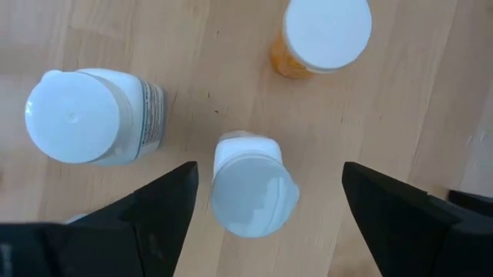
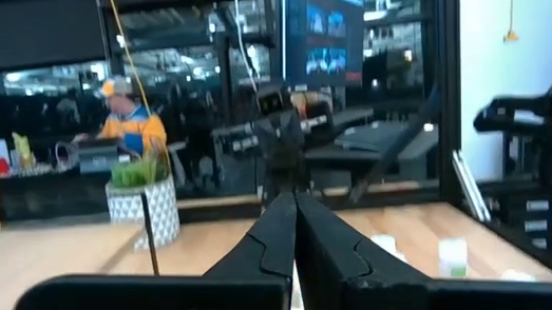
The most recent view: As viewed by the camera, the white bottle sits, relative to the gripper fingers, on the right.
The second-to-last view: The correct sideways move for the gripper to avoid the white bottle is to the right.
